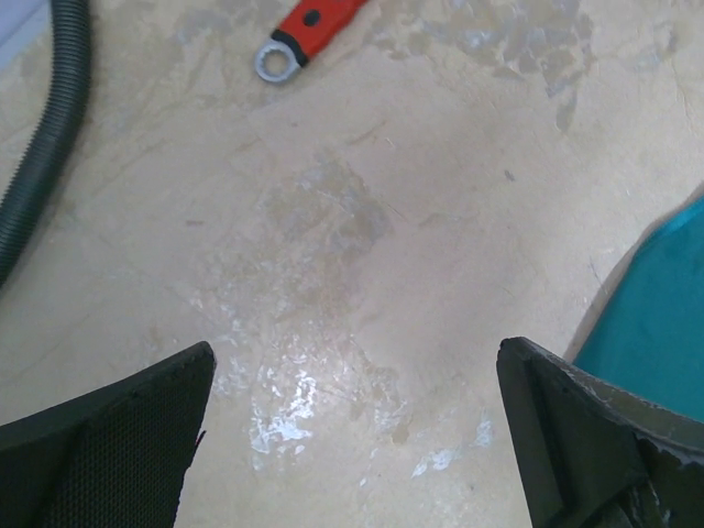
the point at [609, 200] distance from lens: 342 mm
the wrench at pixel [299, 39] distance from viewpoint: 346 mm
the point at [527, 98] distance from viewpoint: 348 mm
